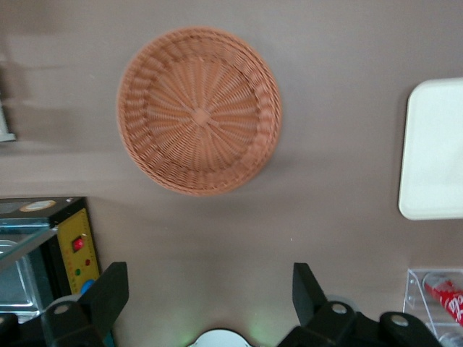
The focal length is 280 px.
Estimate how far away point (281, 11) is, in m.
0.49
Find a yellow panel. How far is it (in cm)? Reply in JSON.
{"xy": [73, 246], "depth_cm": 56.2}
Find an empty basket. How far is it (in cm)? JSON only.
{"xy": [199, 110], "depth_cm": 53.7}
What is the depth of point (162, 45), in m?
0.48
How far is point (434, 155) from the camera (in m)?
0.54
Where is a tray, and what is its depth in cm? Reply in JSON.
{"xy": [434, 152], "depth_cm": 53.5}
